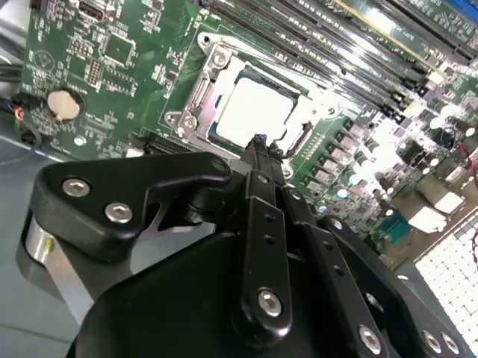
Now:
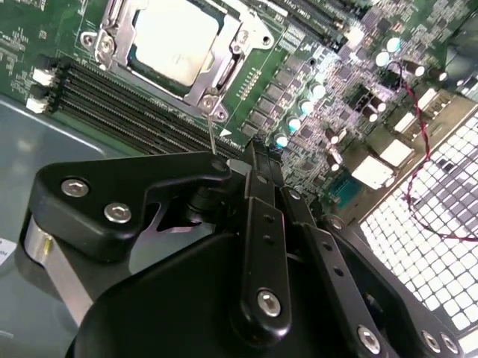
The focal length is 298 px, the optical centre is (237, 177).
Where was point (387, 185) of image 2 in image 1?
[440, 230]
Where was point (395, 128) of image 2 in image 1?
[446, 178]
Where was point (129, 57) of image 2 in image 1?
[209, 131]
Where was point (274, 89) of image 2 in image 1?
[337, 152]
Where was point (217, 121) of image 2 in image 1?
hidden
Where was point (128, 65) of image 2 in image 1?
[207, 138]
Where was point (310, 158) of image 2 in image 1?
[364, 203]
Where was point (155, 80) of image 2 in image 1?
[229, 148]
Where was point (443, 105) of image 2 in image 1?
out of view
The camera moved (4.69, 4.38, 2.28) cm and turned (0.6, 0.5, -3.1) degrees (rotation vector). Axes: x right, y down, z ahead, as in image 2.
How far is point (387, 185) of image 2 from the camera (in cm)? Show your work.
Match in image 1: (440, 230)
Lens distortion: small
Without the rotation = (440, 230) rotated by (-0.6, -0.5, 3.1) degrees = (433, 244)
Parallax in y = 244 - 185 = 59 px
Pixels from centre = 244 - 177 = 67 px
Depth = (focal length * move down - pixels from centre * move ahead) / parallax = (298 * 4.38 - 67 * 2.28) / 59 = (1305.24 - 152.76) / 59 = 1152.48 / 59 = 19.5 cm
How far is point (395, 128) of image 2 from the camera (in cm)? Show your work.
Match in image 1: (446, 178)
Lens distortion: small
Without the rotation = (446, 178) rotated by (-0.6, -0.5, 3.1) degrees = (442, 192)
Parallax in y = 192 - 128 = 64 px
Pixels from centre = 192 - 177 = 15 px
Depth = (focal length * move down - pixels from centre * move ahead) / parallax = (298 * 4.38 - 15 * 2.28) / 64 = (1305.24 - 34.2) / 64 = 1271.04 / 64 = 19.9 cm
